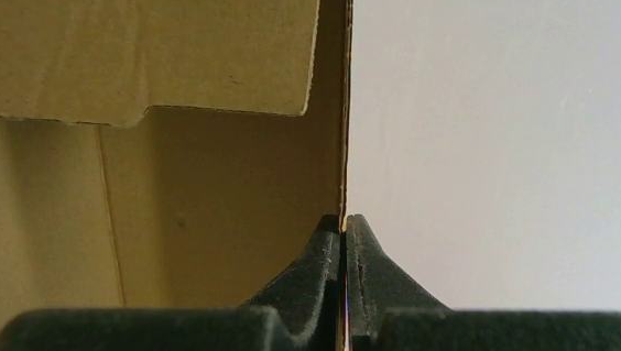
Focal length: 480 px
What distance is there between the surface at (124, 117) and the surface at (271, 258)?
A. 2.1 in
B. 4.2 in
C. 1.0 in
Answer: B.
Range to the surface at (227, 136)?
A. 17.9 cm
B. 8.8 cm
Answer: A.
